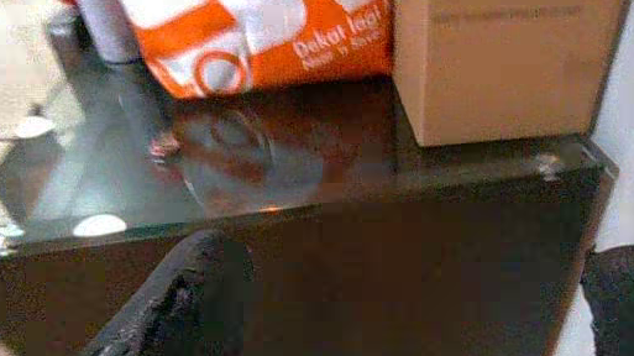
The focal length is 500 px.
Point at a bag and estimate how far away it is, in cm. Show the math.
Location: (237, 9)
Edge pixels: (126, 11), (391, 11)
Size in the image = 391 - 126 = 265 px
Real size ≈ 26.9 cm
Depth = focal length · real size / size in the image = 500 · 26.9 / 265 = 50.8 cm
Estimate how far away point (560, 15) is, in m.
0.40
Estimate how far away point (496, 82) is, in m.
0.44
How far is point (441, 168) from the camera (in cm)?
45.3
